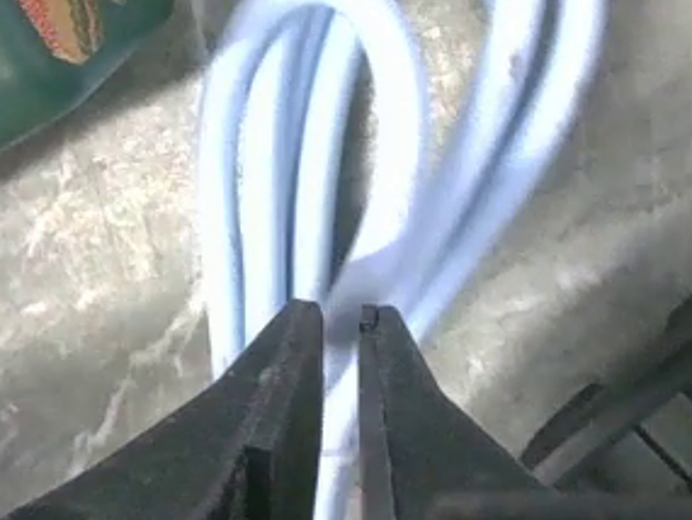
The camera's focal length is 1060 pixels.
From where the camera sits, does the surface at <287, 407> lie nearer than the surface at <651, 164>? Write 1 for yes and 0 for no.

1

Distance of the surface at <287, 407> relative to the surface at <367, 441>? Roughly is fine.

approximately 1 cm

What depth would a depth sensor at the camera report for the surface at <566, 348>? Roughly is fine.

approximately 19 cm

what is distance between the surface at <193, 49> and the surface at <496, 416>
Roughly is fine.

approximately 9 cm

Which is the more faraway one, the surface at <367, 441> or the surface at <496, 416>?

the surface at <496, 416>

If I'm looking through this camera, how far away is the surface at <295, 10>? Roughly is fine.

approximately 17 cm

